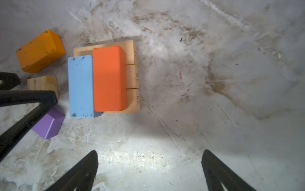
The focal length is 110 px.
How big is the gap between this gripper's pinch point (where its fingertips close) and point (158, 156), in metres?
0.041

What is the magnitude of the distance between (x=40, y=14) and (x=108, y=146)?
0.654 ft

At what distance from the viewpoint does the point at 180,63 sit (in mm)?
124

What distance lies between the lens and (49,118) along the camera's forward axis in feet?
0.440

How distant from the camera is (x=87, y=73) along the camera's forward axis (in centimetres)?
11.0

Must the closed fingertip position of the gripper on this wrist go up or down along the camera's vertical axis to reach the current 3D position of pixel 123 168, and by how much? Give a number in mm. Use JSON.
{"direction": "down", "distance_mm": 37}

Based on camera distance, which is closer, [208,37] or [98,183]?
[208,37]

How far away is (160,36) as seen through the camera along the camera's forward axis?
0.127 metres

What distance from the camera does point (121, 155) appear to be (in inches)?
5.37

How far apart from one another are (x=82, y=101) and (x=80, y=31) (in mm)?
95

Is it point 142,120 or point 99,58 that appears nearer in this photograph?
point 99,58

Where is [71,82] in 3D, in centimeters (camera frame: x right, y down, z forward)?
(-8.3, -1.1, 11.3)

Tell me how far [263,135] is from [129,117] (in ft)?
0.482

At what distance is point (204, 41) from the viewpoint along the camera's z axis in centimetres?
12.0

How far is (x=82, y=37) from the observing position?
5.63 inches

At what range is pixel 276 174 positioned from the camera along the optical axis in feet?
0.365

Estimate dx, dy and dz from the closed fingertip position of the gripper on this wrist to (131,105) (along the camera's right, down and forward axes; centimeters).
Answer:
(-1.9, -3.9, 2.4)

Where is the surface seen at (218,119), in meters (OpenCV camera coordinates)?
(0.076, 0.026, 0.119)

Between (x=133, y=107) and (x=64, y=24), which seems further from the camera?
(x=64, y=24)

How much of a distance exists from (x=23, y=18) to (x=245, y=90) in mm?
308

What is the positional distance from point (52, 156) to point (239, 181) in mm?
214

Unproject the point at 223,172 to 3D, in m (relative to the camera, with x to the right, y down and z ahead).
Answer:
(0.047, 0.047, 0.068)

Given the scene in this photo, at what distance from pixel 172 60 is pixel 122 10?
8.7cm

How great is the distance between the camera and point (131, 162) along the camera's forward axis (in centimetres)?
13.4

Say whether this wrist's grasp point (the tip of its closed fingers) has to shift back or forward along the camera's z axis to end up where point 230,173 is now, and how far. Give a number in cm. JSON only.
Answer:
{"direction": "back", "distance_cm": 2.8}
